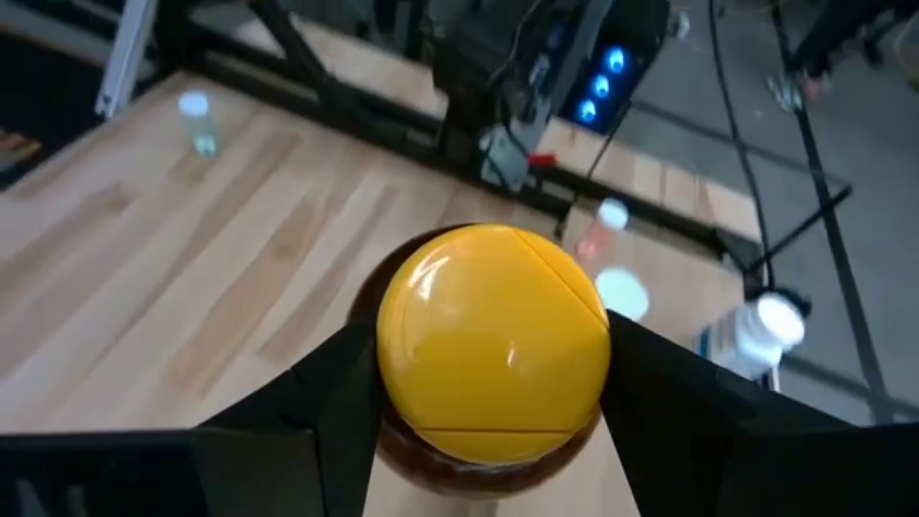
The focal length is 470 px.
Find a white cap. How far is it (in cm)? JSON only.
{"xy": [623, 293], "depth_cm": 36.3}
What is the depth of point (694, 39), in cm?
283.8
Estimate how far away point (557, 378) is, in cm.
8.9
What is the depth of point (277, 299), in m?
0.424
